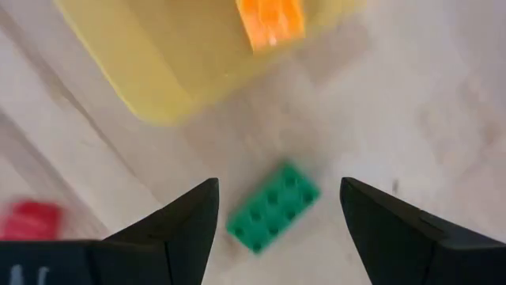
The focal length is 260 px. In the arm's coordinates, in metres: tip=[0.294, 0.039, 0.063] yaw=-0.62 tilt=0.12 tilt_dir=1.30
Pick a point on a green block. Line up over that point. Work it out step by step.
Green block: at (287, 193)
Where the gripper would land: (273, 148)
Error right in the picture ≈ 0.009 m
Error up in the picture ≈ -0.027 m
Picture right, in the arm's axes = (cos(yaw), sin(yaw)) = (cos(-0.62), sin(-0.62)) = (0.814, -0.581)
Picture up, in the arm's axes = (-sin(yaw), cos(yaw)) = (0.581, 0.814)
Move = error right × picture right + error up × picture up = 0.009 × (0.814, -0.581) + (-0.027) × (0.581, 0.814) = (-0.008, -0.027) m
Goal = tip + move = (0.294, 0.039) + (-0.008, -0.027) = (0.286, 0.012) m
Distance to move = √((-0.008)² + (-0.027)²) = 0.028 m
Already lined up (within 0.02 m)? 0.028 ≥ 0.02, so no
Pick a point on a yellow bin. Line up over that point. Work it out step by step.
Yellow bin: at (168, 46)
Where the gripper would land: (273, 148)
Error right in the picture ≈ -0.066 m
Error up in the picture ≈ 0.065 m
Picture right, in the arm's axes = (cos(yaw), sin(yaw)) = (cos(-0.62), sin(-0.62)) = (0.814, -0.581)
Picture up, in the arm's axes = (-sin(yaw), cos(yaw)) = (0.581, 0.814)
Move = error right × picture right + error up × picture up = -0.066 × (0.814, -0.581) + 0.065 × (0.581, 0.814) = (-0.016, 0.091) m
Goal = tip + move = (0.294, 0.039) + (-0.016, 0.091) = (0.278, 0.130) m
Distance to move = √((-0.016)² + 0.091²) = 0.092 m
Already lined up (within 0.02 m)? 0.092 ≥ 0.02, so no
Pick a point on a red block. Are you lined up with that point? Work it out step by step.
Red block: at (32, 221)
Where the gripper would land: (273, 148)
Error right in the picture ≈ -0.162 m
Error up in the picture ≈ -0.048 m
Picture right, in the arm's axes = (cos(yaw), sin(yaw)) = (cos(-0.62), sin(-0.62)) = (0.814, -0.581)
Picture up, in the arm's axes = (-sin(yaw), cos(yaw)) = (0.581, 0.814)
Move = error right × picture right + error up × picture up = -0.162 × (0.814, -0.581) + (-0.048) × (0.581, 0.814) = (-0.160, 0.055) m
Goal = tip + move = (0.294, 0.039) + (-0.160, 0.055) = (0.134, 0.094) m
Distance to move = √((-0.160)² + 0.055²) = 0.169 m
Lined up (within 0.02 m)? 0.169 ≥ 0.02, so no
